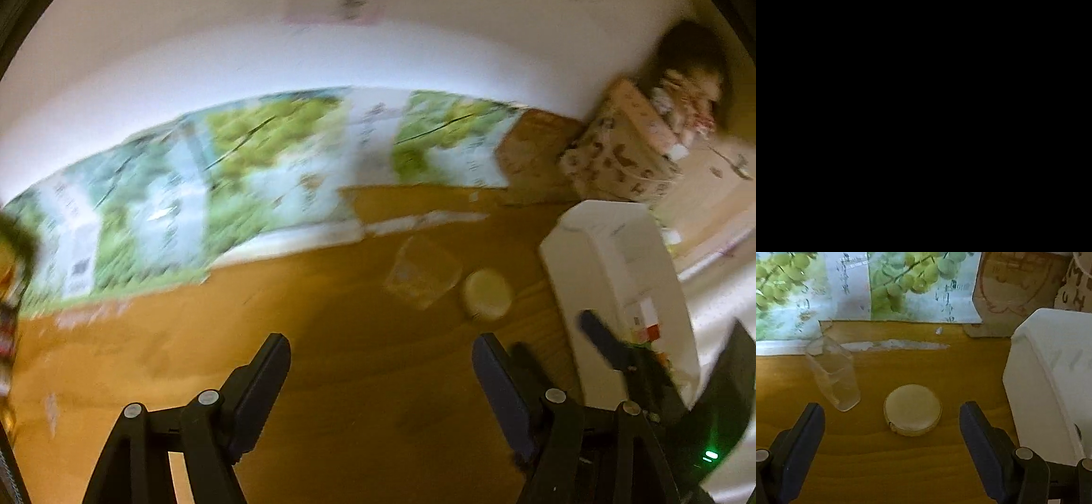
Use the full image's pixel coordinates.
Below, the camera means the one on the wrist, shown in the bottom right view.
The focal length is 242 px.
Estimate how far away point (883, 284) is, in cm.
34.1
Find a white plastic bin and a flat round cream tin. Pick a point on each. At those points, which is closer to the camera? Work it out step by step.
White plastic bin: at (1046, 363), depth ≈ 15.5 cm
Flat round cream tin: at (913, 415), depth ≈ 20.9 cm
Depths: 15.5 < 20.9
Closer to the camera: white plastic bin
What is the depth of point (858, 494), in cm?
16.9
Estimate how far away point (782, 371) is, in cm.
26.6
